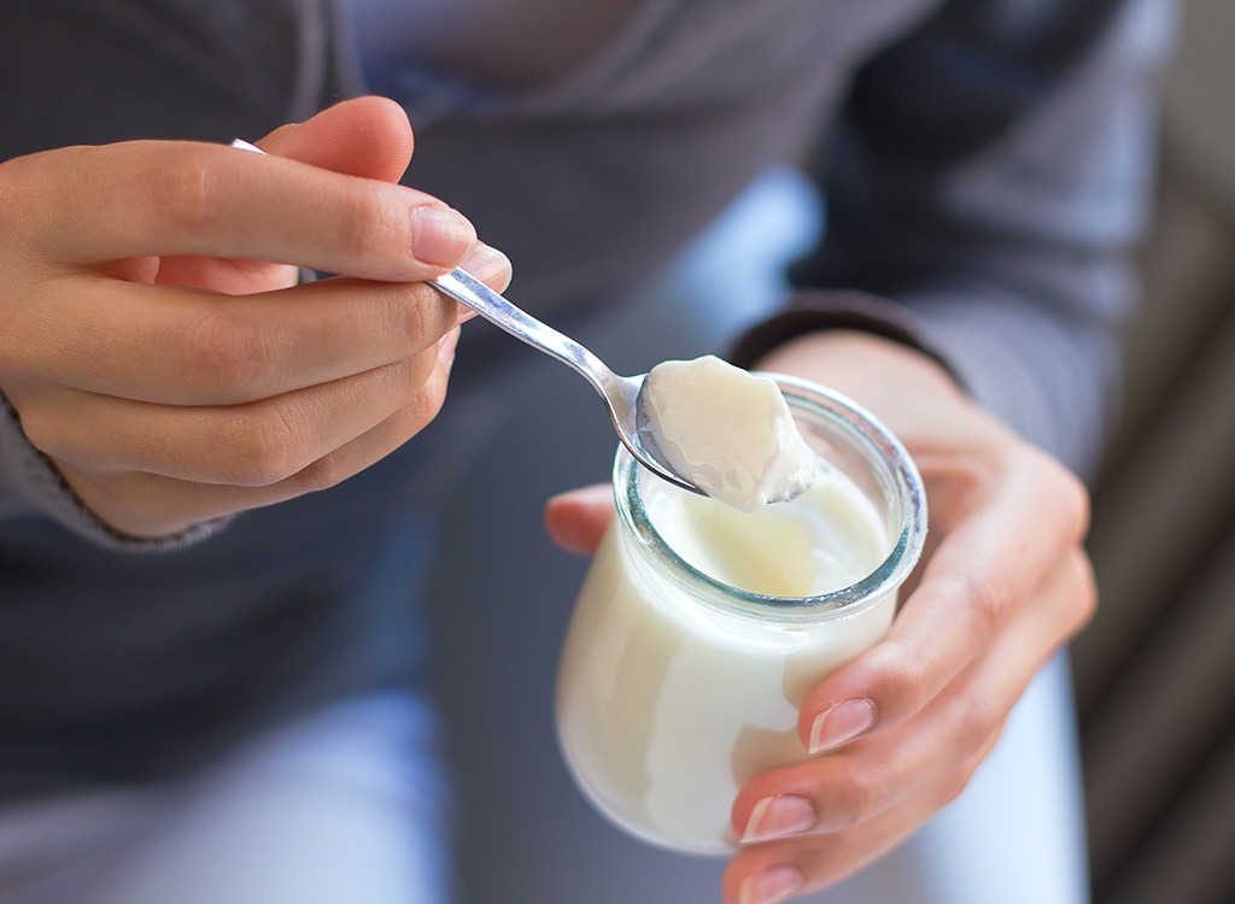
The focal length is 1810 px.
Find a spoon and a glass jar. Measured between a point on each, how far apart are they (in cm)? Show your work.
Spoon: pixel (565, 353), depth ≈ 35.0 cm
Glass jar: pixel (724, 641), depth ≈ 35.5 cm
Offset across the image ≈ 6.4 cm
Depth offset = 35.5 − 35.0 = 0.5 cm
Total distance = √(offset across the image² + depth offset²) = √(6.4² + 0.5²) = 6.4 cm
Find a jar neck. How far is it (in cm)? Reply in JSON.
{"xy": [841, 442], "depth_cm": 38.9}
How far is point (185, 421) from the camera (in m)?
0.320
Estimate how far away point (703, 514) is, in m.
0.382
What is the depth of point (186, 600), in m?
0.499
